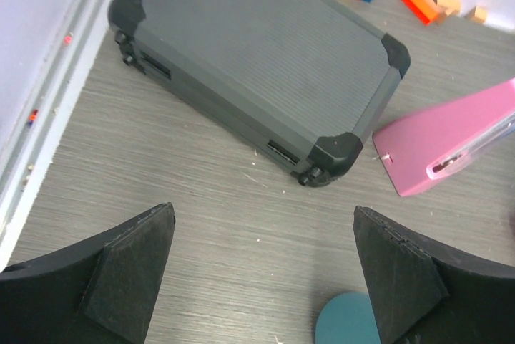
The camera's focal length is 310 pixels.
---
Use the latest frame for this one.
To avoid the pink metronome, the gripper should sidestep left.
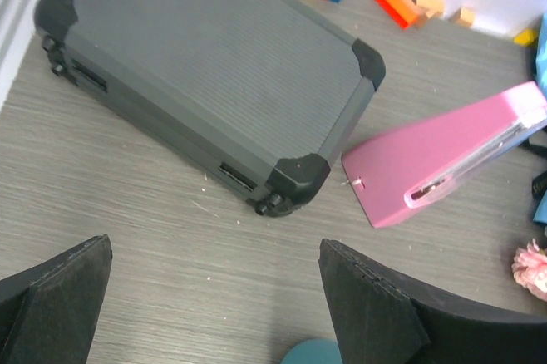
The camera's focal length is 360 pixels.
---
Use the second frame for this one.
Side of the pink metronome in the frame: right.
